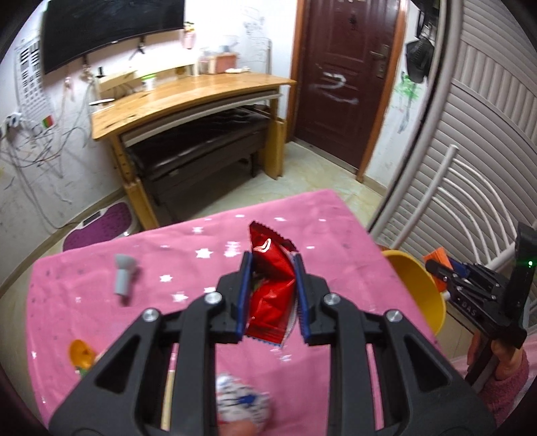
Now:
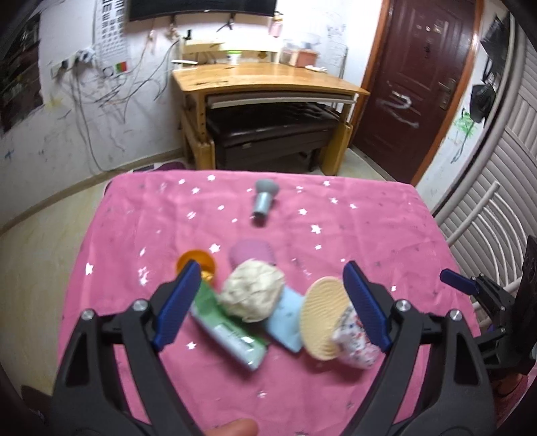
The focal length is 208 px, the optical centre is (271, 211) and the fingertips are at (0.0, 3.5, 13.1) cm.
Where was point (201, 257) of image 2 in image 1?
[80, 346]
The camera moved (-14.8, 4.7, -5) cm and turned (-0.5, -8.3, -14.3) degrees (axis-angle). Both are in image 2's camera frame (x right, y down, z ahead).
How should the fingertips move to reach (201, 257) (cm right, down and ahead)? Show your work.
Same point in image 1: (80, 346)
Lens distortion: too large to triangulate
Depth by eye ≈ 19.6 cm
Right of the camera ≈ -7.0 cm
Down from the camera ≈ 4.6 cm
From the fingertips = (right, down, depth) − fingertips = (-7.0, 4.6, 19.6) − (0.0, 3.5, 13.1) = (-7.0, 1.1, 6.5) cm
Between the fingers? no
